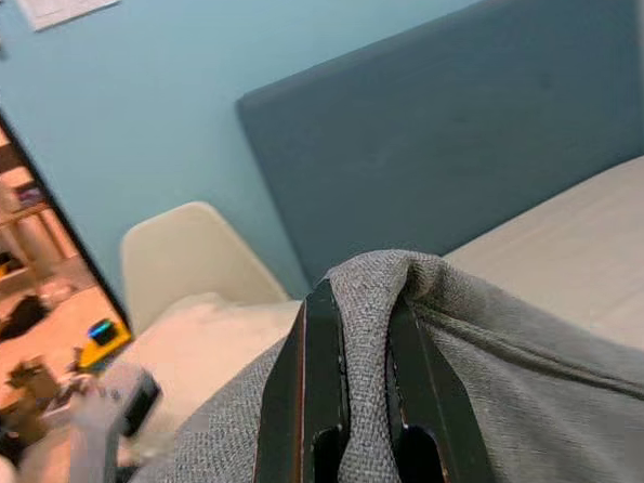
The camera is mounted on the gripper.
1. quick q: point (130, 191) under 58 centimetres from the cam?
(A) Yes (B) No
(B)
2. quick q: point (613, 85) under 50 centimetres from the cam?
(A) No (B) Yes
(A)
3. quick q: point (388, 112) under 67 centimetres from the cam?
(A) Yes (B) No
(B)
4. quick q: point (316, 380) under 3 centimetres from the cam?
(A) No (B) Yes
(A)
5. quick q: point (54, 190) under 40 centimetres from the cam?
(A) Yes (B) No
(B)
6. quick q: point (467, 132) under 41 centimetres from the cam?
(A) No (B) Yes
(A)
